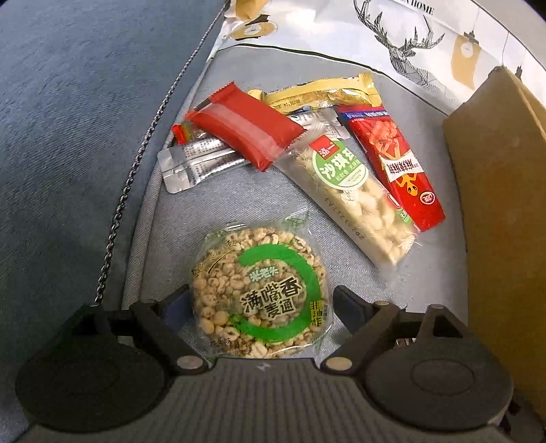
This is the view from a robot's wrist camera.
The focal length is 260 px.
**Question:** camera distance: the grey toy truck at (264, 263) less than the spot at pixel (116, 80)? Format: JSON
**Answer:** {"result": null}

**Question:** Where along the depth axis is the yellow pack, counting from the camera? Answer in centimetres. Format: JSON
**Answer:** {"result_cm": 18.7}

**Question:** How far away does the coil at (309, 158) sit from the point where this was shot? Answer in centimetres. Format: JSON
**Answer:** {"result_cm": null}

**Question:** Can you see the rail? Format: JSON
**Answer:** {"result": false}

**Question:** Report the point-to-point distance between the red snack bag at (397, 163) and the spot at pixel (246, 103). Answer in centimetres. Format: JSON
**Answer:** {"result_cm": 14.5}

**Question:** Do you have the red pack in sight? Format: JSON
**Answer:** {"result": true}

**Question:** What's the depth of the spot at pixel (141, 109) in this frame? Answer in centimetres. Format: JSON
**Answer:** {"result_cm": 13.3}

